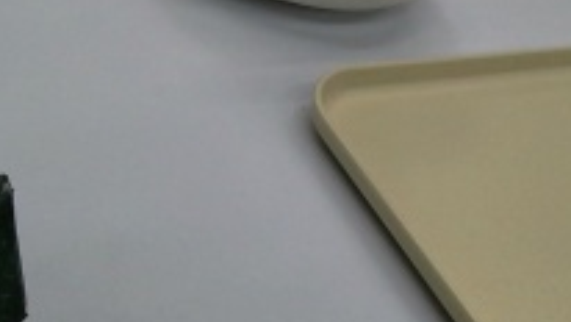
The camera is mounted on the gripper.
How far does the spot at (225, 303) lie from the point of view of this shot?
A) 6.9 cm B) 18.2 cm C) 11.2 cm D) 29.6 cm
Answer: B)
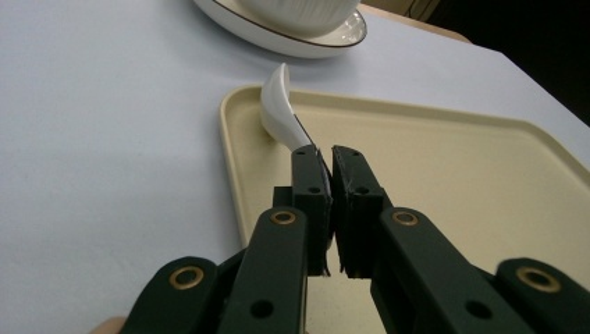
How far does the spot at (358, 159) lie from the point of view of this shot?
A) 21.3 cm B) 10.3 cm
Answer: B)
